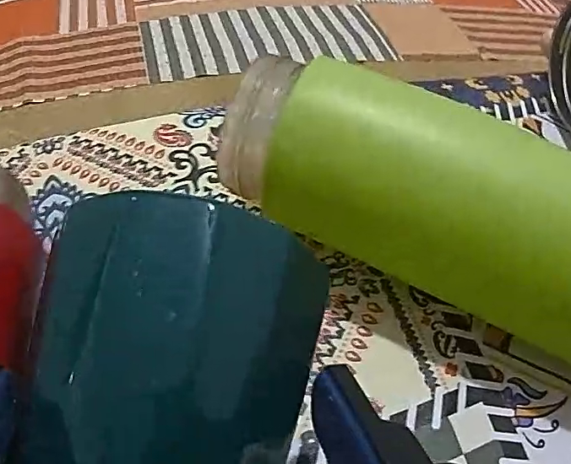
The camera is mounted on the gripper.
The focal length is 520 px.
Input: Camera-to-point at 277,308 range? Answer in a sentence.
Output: I'd estimate 10.5 centimetres.
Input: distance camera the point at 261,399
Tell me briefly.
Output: Close to 10.1 centimetres.
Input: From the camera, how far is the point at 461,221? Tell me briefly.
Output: Estimated at 14.1 centimetres.
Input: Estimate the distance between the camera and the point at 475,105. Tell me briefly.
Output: 25.1 centimetres, roughly.
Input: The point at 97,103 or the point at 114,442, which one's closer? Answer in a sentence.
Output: The point at 114,442 sits closer.
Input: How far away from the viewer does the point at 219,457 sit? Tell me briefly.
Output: Approximately 9.4 centimetres.
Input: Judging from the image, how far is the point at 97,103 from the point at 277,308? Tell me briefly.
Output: Around 44.3 centimetres, point to point.
